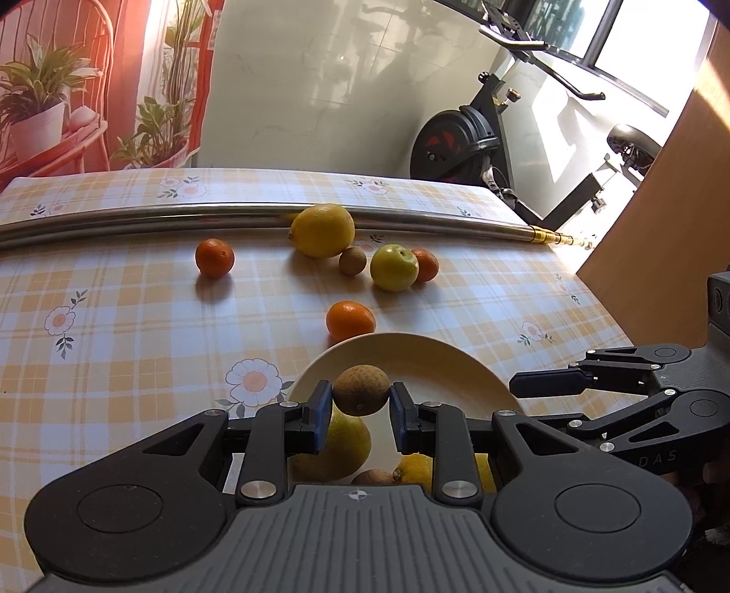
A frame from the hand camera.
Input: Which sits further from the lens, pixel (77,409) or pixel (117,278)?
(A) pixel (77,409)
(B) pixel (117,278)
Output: B
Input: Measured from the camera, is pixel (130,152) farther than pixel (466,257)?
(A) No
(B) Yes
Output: B
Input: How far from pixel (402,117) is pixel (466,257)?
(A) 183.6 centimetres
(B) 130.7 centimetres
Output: B
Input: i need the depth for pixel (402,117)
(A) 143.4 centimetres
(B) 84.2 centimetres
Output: A
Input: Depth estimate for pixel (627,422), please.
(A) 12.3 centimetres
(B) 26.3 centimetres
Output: A
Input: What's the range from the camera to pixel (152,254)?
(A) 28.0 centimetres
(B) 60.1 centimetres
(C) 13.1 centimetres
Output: A
